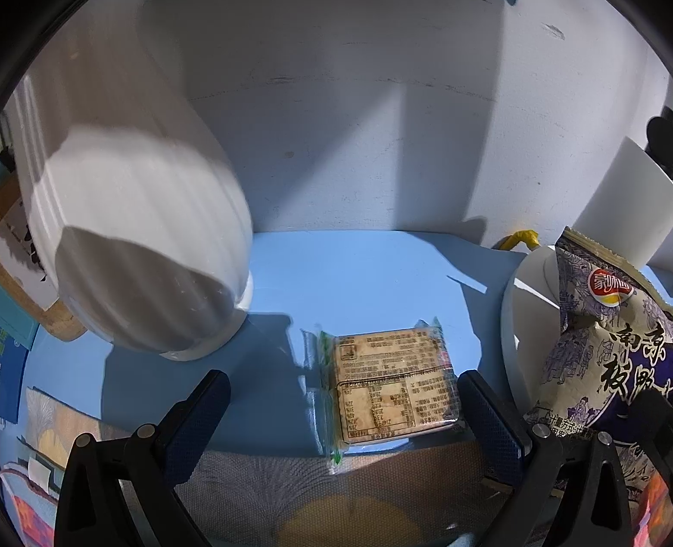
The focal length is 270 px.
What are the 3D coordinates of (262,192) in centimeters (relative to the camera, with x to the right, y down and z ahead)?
(-4.7, -5.2, 15.8)

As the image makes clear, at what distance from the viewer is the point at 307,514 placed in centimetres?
7.1

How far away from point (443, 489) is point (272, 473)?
0.232 ft

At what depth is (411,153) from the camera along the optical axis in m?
0.14

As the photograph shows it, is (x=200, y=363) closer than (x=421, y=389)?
No

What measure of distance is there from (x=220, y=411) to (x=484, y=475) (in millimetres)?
116

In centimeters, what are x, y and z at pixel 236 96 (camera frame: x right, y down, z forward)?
(-5.1, -9.2, 10.7)

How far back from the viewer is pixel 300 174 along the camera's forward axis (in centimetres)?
15.0

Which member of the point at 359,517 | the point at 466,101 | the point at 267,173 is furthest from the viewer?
the point at 267,173

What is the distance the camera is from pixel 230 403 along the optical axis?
0.337ft

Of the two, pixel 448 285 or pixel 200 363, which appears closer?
pixel 200 363

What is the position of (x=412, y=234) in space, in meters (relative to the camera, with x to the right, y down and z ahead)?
(0.051, -0.026, 0.171)

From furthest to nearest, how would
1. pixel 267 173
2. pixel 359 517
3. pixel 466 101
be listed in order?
1. pixel 267 173
2. pixel 466 101
3. pixel 359 517

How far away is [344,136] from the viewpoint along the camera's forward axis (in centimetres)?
13.2

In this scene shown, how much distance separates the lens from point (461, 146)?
0.13 meters

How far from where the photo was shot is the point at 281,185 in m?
0.15

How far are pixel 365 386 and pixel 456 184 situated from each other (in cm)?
13.5

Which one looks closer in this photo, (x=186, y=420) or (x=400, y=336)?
(x=186, y=420)

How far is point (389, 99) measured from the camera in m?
0.11

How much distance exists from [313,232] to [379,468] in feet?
0.46

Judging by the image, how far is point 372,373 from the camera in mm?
96

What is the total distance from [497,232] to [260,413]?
20.2 cm

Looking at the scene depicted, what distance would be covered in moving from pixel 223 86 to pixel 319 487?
0.619ft
